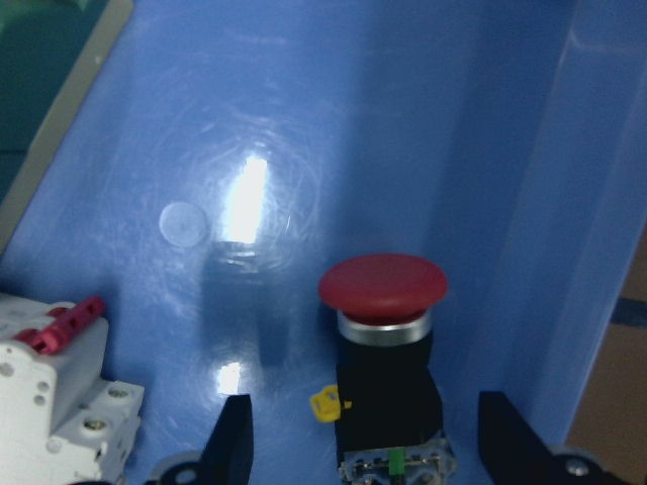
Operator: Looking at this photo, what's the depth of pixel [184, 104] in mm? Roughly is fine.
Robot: Approximately 149 mm.
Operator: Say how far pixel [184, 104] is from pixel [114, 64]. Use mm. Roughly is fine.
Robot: Estimated: 24 mm.
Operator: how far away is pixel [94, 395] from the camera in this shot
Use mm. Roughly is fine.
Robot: The camera is 160 mm from pixel [94, 395].
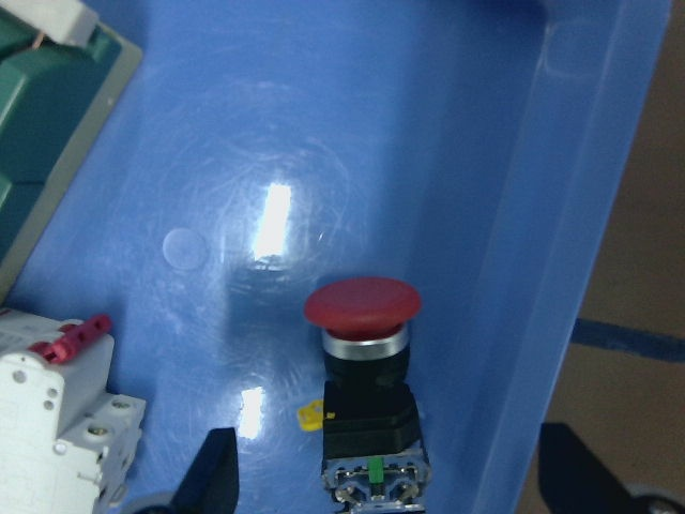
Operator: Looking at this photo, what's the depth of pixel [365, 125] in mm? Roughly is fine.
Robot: Approximately 174 mm.
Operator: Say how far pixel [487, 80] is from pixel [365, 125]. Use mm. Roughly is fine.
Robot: Estimated: 44 mm.
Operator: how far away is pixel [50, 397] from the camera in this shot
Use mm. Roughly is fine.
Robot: The camera is 157 mm from pixel [50, 397].
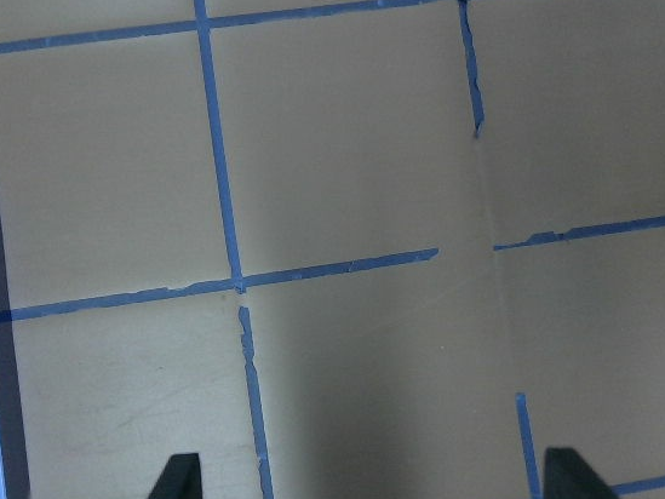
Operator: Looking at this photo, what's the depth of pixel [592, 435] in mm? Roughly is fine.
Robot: Approximately 518 mm.
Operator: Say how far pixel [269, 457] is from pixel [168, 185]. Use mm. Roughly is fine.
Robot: Estimated: 260 mm.
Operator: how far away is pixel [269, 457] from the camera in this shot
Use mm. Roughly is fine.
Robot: The camera is 496 mm from pixel [269, 457].
